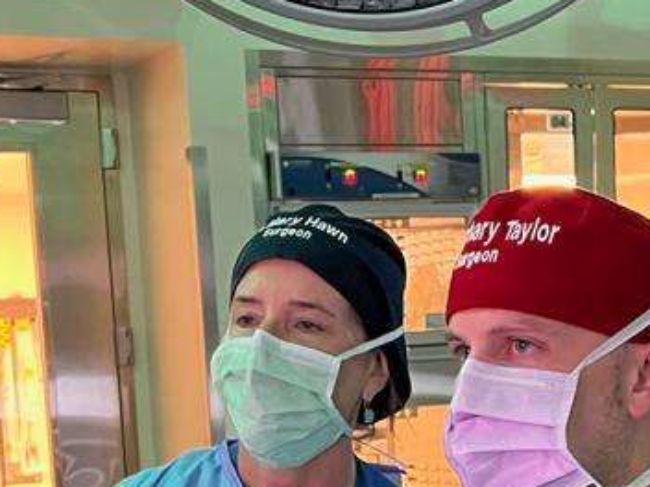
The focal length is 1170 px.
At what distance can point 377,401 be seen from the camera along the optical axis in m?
1.71

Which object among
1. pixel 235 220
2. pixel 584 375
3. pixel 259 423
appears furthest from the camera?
pixel 235 220

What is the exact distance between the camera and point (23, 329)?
345 cm

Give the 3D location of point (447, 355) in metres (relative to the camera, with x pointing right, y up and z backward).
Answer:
(0.36, -0.33, -3.40)

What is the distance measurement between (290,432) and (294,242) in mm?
263

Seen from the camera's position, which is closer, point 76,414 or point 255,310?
point 255,310

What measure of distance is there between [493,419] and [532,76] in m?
2.33

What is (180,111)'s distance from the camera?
319cm

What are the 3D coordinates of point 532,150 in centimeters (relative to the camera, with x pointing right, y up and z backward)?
(64, 29, -356)

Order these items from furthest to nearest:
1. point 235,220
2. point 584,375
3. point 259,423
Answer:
point 235,220, point 259,423, point 584,375

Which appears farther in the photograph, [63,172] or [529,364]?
[63,172]

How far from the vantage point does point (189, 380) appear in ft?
10.6

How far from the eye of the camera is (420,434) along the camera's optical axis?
139 inches

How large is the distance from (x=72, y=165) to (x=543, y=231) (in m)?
2.41

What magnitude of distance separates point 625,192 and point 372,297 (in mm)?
2275

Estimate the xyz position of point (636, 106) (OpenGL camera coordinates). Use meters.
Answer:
(0.98, 0.43, -3.64)

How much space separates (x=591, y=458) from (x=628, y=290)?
0.63 feet

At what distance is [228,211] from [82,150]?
1.92ft

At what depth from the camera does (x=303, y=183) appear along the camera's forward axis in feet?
10.7

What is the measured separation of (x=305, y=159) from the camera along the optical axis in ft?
10.7

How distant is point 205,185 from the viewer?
313 centimetres

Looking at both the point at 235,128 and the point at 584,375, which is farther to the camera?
the point at 235,128

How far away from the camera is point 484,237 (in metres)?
1.34
